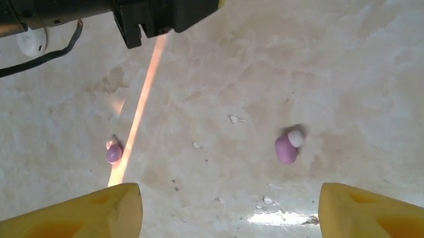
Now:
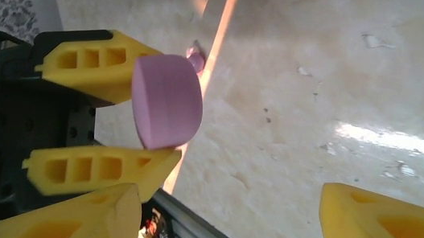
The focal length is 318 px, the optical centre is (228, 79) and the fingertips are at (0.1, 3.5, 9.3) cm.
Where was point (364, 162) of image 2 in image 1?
[243, 202]
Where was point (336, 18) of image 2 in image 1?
[212, 106]
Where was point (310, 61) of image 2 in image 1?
[200, 137]
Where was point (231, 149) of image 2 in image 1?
[148, 225]
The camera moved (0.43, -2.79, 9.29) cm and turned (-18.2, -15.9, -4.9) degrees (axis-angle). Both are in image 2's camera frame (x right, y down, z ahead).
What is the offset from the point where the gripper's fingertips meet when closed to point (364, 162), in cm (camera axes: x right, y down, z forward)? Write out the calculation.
In image 1: (243, 202)
Lens distortion: small
With the camera's turn undone = (243, 202) rotated by (18.2, 15.9, 4.9) degrees = (325, 103)
Disparity in y = 103 - 162 = -59 px
Pixels from centre = 103 - 79 = 24 px
Depth = (focal length * move down - pixels from centre * move ahead) / disparity = (318 * (-2.79) - 24 * 9.29) / (-59) = (-887.22 - 222.96) / (-59) = -1110.18 / (-59) = 18.8 cm
Right of the camera = (x - centre x) * depth / focal length = (364 - 228) * 18.8 / 318 = 8.0 cm
Down from the camera = (y - centre y) * depth / focal length = (162 - 79) * 18.8 / 318 = 4.9 cm
From the fingertips = (right, down, depth) - fingertips = (8.0, 4.9, 18.8) - (0.1, 3.5, 9.3) = (7.9, 1.4, 9.5) cm
Would the fingertips close on that exact spot? no
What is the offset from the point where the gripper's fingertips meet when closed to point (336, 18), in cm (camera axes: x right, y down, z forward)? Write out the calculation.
In image 1: (212, 106)
Lens distortion: small
With the camera's turn undone = (212, 106) rotated by (18.2, 15.9, 4.9) degrees = (305, 5)
Disparity in x = 305 - 336 = -31 px
Pixels from centre = 305 - 228 = 77 px
Depth = (focal length * move right - pixels from centre * move ahead) / disparity = (318 * 0.43 - 77 * 9.29) / (-31) = (136.74 - 715.33) / (-31) = -578.59 / (-31) = 18.7 cm
Right of the camera = (x - centre x) * depth / focal length = (336 - 228) * 18.7 / 318 = 6.4 cm
Down from the camera = (y - centre y) * depth / focal length = (18 - 79) * 18.7 / 318 = -3.6 cm
From the fingertips = (right, down, depth) - fingertips = (6.4, -3.6, 18.7) - (0.1, 3.5, 9.3) = (6.3, -7.1, 9.4) cm
Would the fingertips close on that exact spot? no
